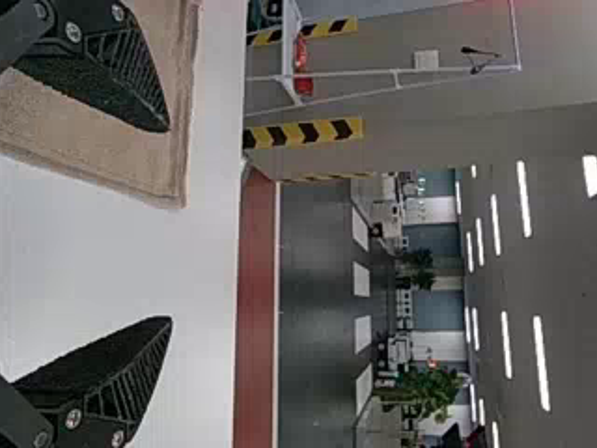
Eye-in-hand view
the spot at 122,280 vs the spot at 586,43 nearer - the spot at 122,280
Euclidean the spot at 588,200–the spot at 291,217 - 2.84m
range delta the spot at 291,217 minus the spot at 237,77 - 3.00m
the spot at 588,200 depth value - 3.68m
